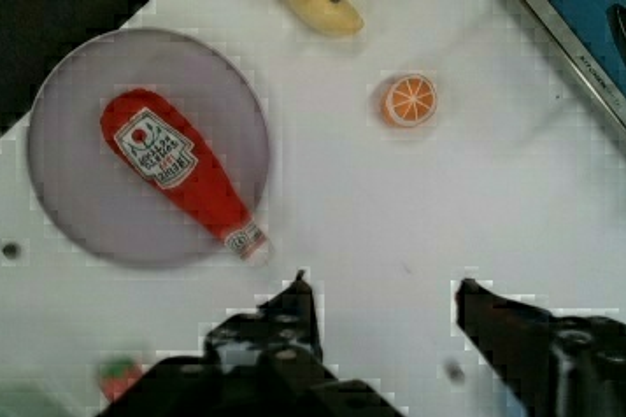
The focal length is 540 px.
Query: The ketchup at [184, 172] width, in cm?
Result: 5.8 centimetres
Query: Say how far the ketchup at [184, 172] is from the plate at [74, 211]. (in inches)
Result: 5.2 inches
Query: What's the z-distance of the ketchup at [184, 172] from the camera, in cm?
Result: 50.6 centimetres
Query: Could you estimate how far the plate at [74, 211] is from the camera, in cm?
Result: 55.0 centimetres
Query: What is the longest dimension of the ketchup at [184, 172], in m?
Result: 0.204 metres
